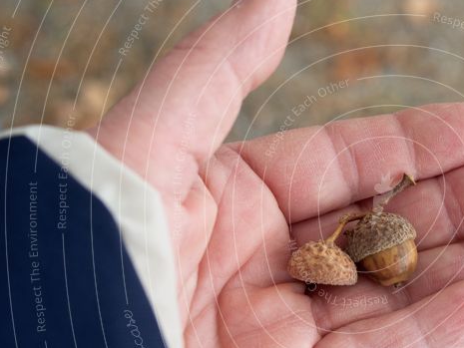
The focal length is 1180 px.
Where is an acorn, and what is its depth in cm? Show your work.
Position in the image: (384, 241)
Edges: (382, 285), (403, 174)
Apparent size = sqrt((403 - 382)^2 + (285 - 174)^2) = 113 px
Physical size: about 3.2 cm
Distance = focal length * physical size / apparent size = 1180 * 3.2 / 113 = 33.4 cm
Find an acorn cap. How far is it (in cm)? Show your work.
Position in the image: (377, 234)
Edges: (345, 246), (410, 223)
Apparent size = sqrt((410 - 345)^2 + (246 - 223)^2) = 69 px
Physical size: about 2.0 cm
Distance = focal length * physical size / apparent size = 1180 * 2.0 / 69 = 34.2 cm
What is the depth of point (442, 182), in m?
0.35
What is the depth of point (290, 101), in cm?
40.7
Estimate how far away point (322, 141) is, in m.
0.35
